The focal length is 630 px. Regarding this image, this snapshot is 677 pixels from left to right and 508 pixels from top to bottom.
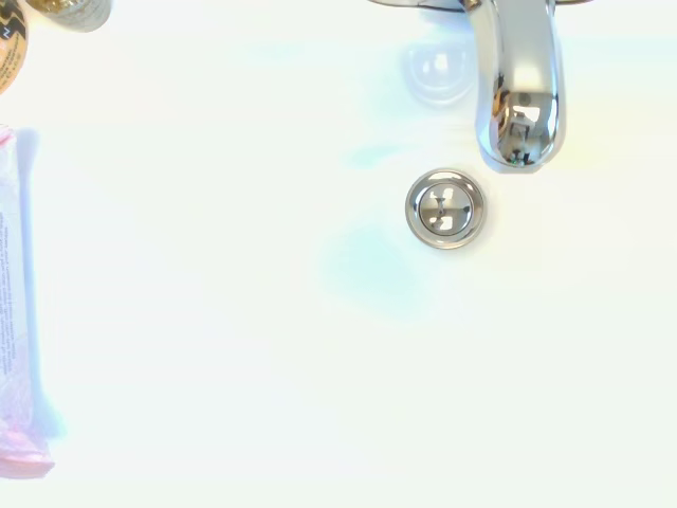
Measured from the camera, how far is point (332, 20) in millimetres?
475

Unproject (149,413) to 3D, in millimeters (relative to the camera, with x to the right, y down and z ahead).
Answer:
(-144, 113, 464)

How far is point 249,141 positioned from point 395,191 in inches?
4.54

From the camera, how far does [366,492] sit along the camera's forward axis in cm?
44.8

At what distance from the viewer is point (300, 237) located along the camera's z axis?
468mm

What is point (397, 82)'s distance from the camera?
1.544ft

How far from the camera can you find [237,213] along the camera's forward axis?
471mm

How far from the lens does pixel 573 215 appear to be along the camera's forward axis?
456mm

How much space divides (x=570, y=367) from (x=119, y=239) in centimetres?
34.1

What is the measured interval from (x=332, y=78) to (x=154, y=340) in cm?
23.4

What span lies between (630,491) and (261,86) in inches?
15.37

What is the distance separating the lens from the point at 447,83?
46.9cm

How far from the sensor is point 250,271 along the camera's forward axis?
1.535 feet

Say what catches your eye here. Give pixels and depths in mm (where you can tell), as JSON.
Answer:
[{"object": "short spout", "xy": [517, 94]}, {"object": "drain", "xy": [446, 207], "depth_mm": 456}, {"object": "pink packet", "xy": [16, 316]}]

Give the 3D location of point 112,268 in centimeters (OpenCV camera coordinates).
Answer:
(-17.4, 0.8, 47.3)
